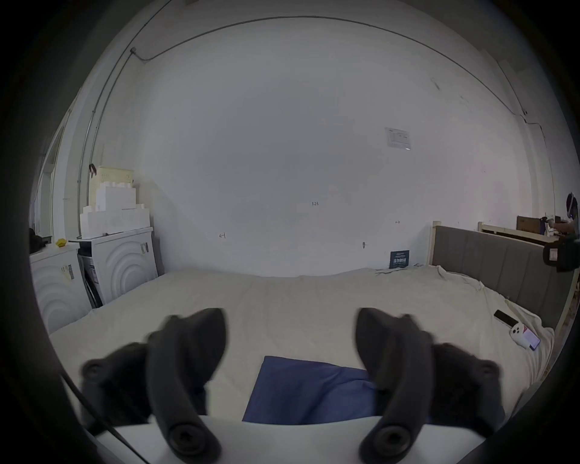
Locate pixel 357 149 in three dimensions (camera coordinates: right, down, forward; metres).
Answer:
(0.466, -0.577, 1.040)

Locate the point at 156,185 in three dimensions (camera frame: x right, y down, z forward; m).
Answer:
(-1.122, -0.395, 1.120)

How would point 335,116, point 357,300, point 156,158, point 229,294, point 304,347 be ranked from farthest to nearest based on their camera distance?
point 156,158 > point 335,116 > point 229,294 > point 357,300 > point 304,347

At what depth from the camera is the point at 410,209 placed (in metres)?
1.076

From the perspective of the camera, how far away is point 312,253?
113.6cm

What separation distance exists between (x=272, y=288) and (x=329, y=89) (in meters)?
1.438

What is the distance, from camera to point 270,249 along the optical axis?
114.4 centimetres

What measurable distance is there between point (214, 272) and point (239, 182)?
659 mm

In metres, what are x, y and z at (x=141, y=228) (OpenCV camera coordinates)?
(-1.119, -0.031, 0.969)

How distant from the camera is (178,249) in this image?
1.177 meters

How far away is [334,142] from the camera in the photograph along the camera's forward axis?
1041 millimetres

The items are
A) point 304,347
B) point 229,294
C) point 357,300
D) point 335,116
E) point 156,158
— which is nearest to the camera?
point 304,347

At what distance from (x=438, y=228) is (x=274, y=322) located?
1.260 m

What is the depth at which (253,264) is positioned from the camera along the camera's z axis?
1.161m

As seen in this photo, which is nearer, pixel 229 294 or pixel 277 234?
pixel 229 294

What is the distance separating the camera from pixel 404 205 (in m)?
1.075

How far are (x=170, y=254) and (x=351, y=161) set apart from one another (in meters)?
1.556

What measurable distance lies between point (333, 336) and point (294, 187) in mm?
883

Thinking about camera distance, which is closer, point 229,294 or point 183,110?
point 229,294

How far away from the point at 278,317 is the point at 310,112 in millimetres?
1261

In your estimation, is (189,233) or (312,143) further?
(189,233)

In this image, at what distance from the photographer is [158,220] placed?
1156mm

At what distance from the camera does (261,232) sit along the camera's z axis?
1133 mm
